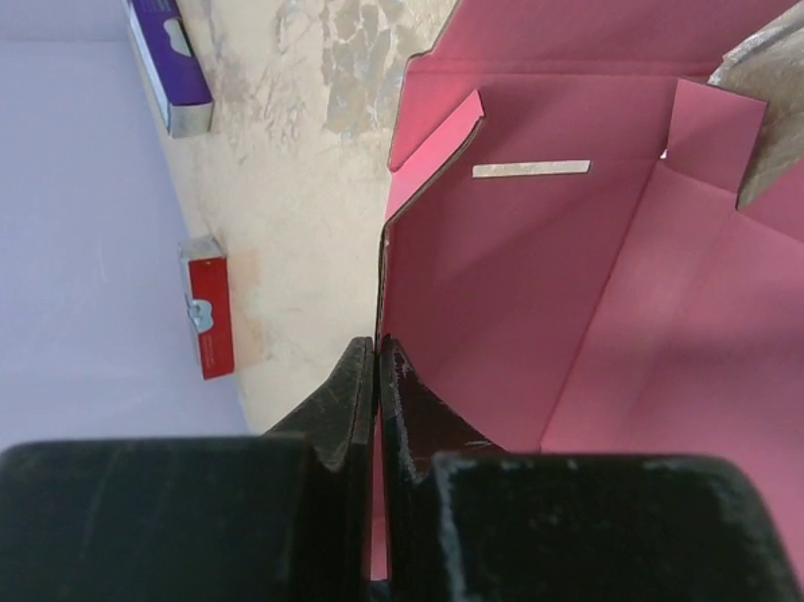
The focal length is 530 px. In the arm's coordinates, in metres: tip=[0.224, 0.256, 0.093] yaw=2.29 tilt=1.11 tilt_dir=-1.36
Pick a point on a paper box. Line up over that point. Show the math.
Paper box: pixel (602, 309)
Where the gripper would land: (441, 331)
Error right in the image ≈ 0.013 m
Error up in the image ≈ -0.001 m
Image right, in the arm's axes = (cos(yaw), sin(yaw)) = (cos(2.29), sin(2.29)) = (-0.659, 0.752)
Image up, in the arm's axes = (-sin(yaw), cos(yaw)) = (-0.752, -0.659)
Move = error right × image right + error up × image up = 0.013 × (-0.659, 0.752) + (-0.001) × (-0.752, -0.659) = (-0.008, 0.010) m
New position = tip + move = (0.224, 0.256) + (-0.008, 0.010) = (0.216, 0.266) m
Distance to move = √((-0.008)² + 0.010²) = 0.013 m
Lined up to begin with (within 0.02 m)? 0.013 < 0.02, so yes
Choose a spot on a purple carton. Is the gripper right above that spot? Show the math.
Purple carton: pixel (174, 73)
Where the gripper would land: (441, 331)
Error right in the image ≈ -0.444 m
Error up in the image ≈ 0.058 m
Image right, in the arm's axes = (cos(yaw), sin(yaw)) = (cos(2.29), sin(2.29)) = (-0.659, 0.752)
Image up, in the arm's axes = (-sin(yaw), cos(yaw)) = (-0.752, -0.659)
Move = error right × image right + error up × image up = -0.444 × (-0.659, 0.752) + 0.058 × (-0.752, -0.659) = (0.249, -0.372) m
New position = tip + move = (0.224, 0.256) + (0.249, -0.372) = (0.473, -0.116) m
Distance to move = √(0.249² + (-0.372)²) = 0.448 m
Lined up (within 0.02 m)? 0.448 ≥ 0.02, so no
